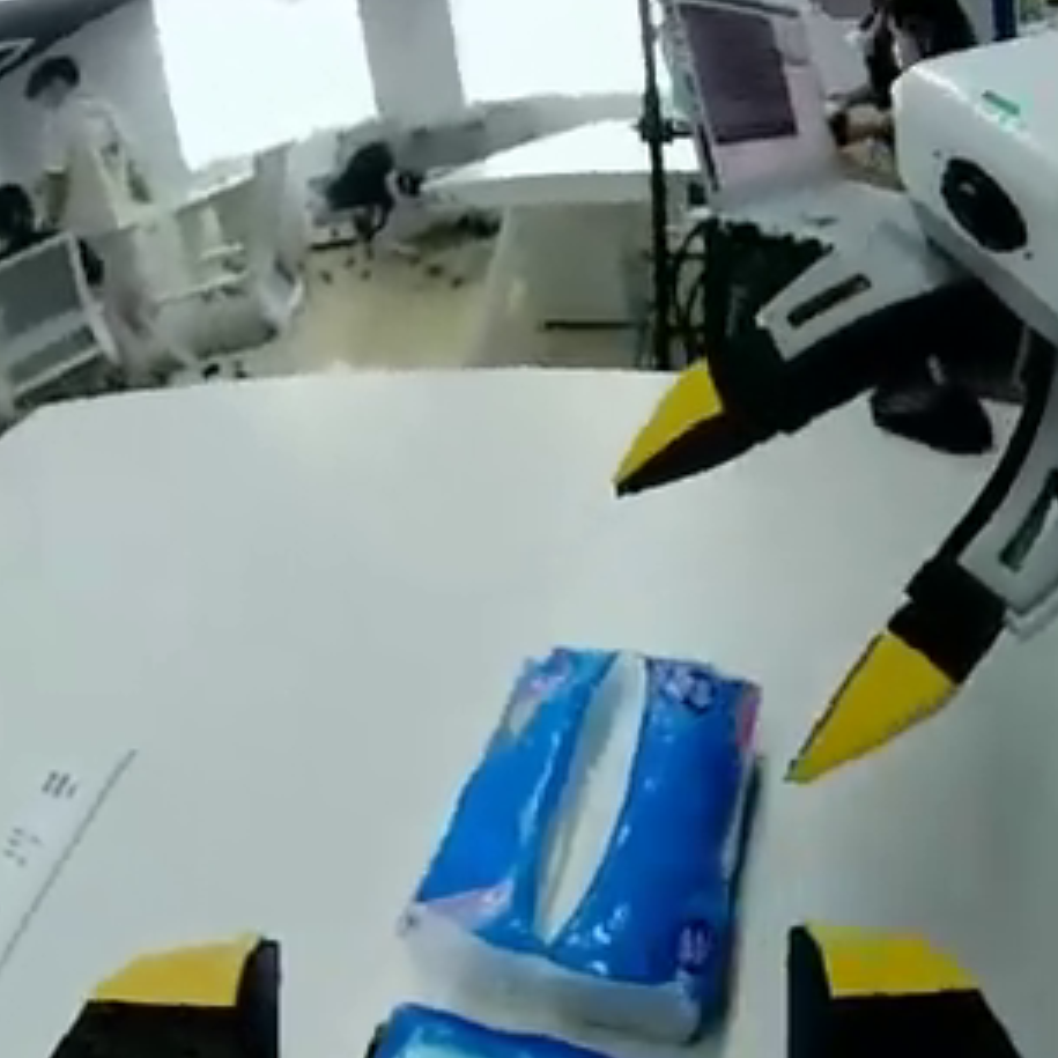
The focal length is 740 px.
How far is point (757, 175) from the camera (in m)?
0.63
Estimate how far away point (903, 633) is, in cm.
15.7
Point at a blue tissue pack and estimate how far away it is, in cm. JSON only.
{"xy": [574, 893], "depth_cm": 20.4}
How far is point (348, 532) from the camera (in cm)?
46.2
